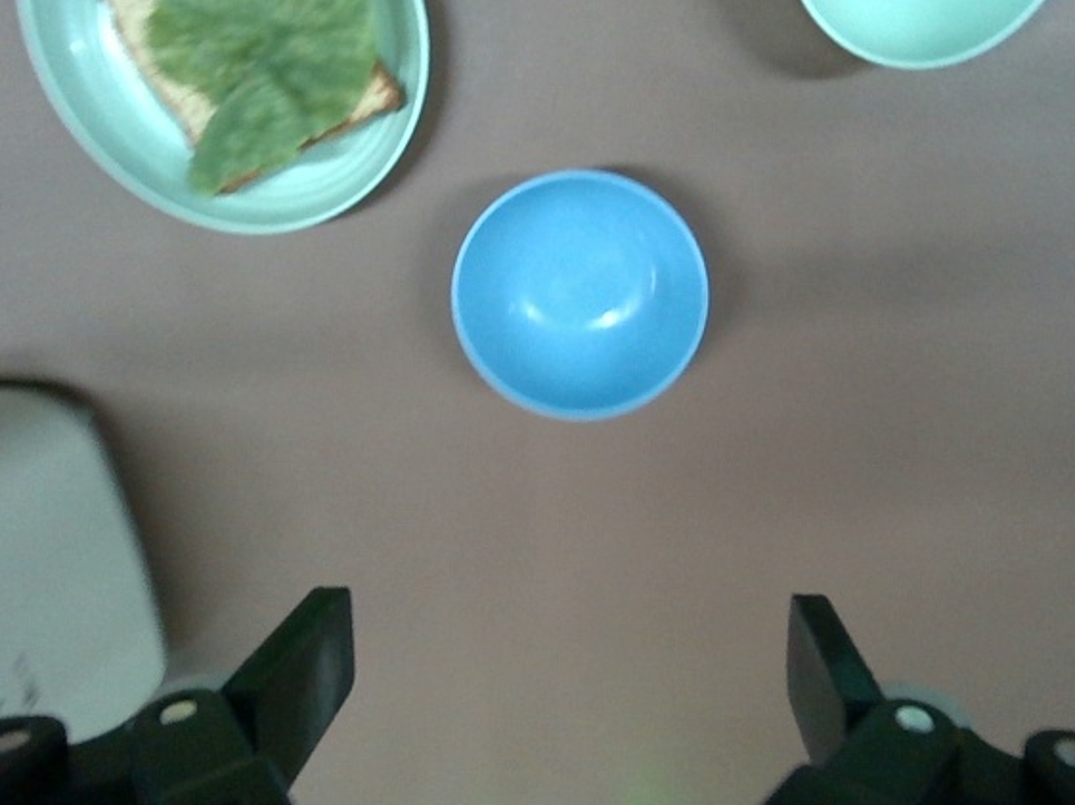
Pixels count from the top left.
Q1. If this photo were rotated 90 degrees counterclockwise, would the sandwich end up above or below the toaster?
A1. above

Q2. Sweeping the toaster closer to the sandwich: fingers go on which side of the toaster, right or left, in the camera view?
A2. left

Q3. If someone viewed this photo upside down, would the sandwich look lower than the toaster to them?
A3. yes

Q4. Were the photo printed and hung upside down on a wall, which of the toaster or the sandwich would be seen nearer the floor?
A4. the sandwich

